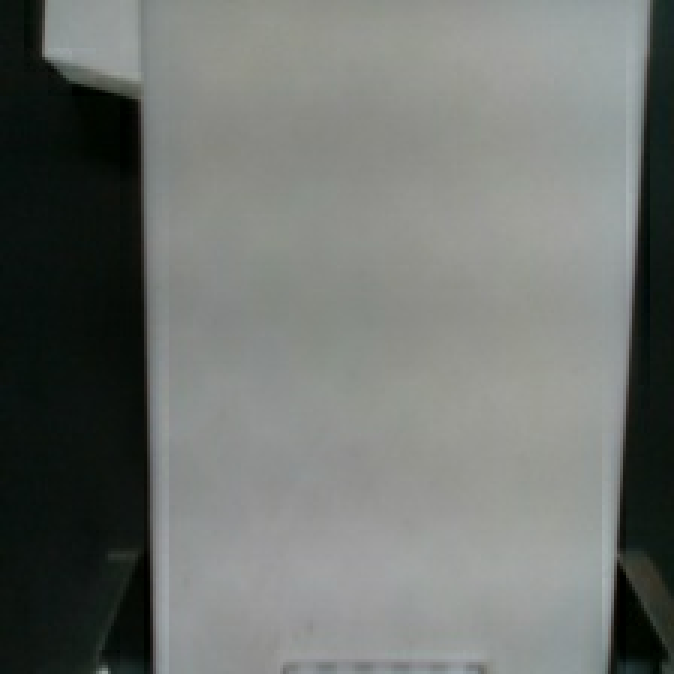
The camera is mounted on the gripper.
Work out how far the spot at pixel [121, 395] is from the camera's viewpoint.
about 8.4 in
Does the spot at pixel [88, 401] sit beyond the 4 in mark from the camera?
yes
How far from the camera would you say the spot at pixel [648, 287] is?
about 10.6 in
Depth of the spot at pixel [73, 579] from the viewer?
about 8.4 in
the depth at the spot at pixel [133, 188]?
about 8.2 in
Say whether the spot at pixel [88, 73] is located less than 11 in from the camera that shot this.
yes
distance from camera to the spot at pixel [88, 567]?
about 8.5 in
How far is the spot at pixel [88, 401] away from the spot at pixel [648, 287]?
about 11.5 in
